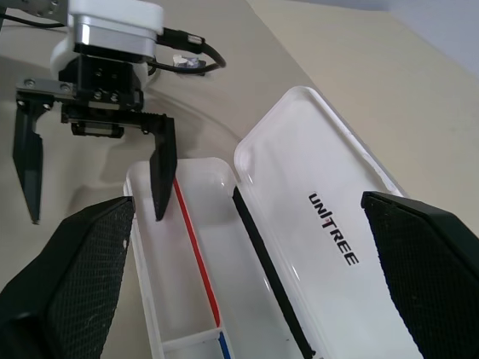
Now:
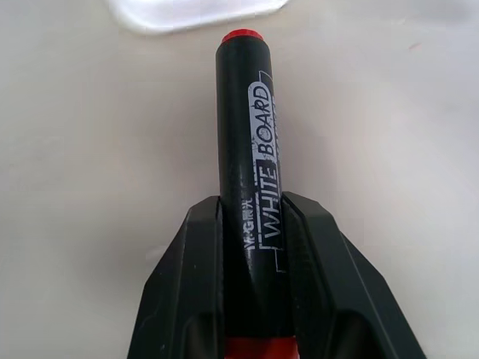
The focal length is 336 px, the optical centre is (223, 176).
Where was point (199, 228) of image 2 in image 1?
on the gripper
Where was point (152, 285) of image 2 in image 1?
on the gripper
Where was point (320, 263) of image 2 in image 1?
on the gripper
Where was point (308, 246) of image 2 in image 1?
on the gripper
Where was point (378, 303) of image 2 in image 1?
on the gripper
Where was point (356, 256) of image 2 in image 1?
on the gripper
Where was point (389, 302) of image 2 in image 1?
on the gripper
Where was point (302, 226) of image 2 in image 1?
on the gripper
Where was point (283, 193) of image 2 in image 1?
on the gripper
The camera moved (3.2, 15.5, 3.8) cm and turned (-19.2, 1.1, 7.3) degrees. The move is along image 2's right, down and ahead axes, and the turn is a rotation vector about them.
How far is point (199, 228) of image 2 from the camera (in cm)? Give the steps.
Same point in image 1: it moves with the camera, so can't triangulate
Depth ~ 7.3 cm
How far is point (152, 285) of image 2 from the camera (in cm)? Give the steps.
Same point in image 1: it moves with the camera, so can't triangulate
Depth ~ 6.3 cm
